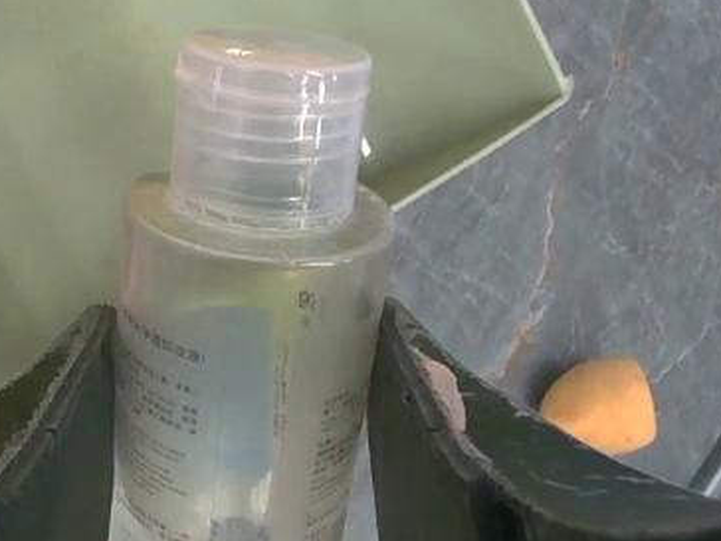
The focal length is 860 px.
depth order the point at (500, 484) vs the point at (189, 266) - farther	The point at (189, 266)
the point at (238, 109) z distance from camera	0.107 m
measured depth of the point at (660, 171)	0.459 m
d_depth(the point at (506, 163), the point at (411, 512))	0.294 m
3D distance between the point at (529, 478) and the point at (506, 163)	0.334 m
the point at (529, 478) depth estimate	0.079 m
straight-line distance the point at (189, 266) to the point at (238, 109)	0.021 m
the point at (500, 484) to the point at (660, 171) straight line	0.414 m
